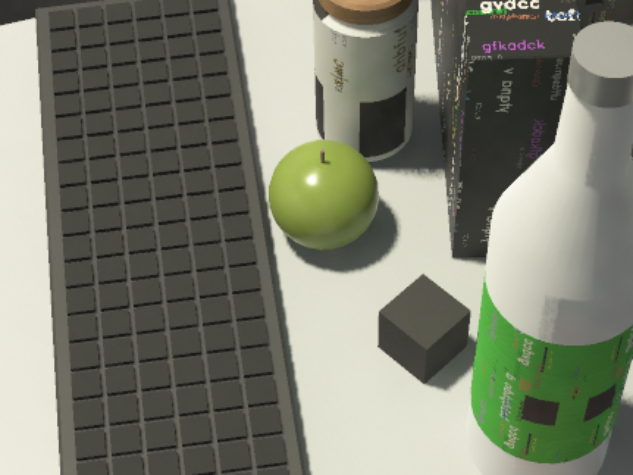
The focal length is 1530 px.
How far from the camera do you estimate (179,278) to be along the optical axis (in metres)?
0.884

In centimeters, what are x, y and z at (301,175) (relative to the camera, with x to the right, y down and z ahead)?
(-0.8, -3.5, 87.6)

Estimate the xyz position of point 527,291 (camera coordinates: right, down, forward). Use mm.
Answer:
(93, 24, 674)

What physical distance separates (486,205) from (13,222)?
0.945 ft

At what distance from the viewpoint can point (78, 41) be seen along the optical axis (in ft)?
3.293

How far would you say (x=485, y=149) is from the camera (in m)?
0.830

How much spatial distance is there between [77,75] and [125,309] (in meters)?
0.185

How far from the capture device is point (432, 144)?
37.91 inches

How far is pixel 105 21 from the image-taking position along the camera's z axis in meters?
1.015

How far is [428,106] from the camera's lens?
3.222 ft

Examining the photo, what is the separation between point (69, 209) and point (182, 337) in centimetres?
11.8

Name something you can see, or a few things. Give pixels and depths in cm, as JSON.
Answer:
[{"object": "block", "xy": [423, 328], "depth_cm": 83.8}, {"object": "jar", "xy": [366, 47], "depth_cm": 86.8}, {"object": "bottle", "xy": [567, 283], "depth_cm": 66.2}]

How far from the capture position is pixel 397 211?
3.058 feet

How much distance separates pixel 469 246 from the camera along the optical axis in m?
0.900
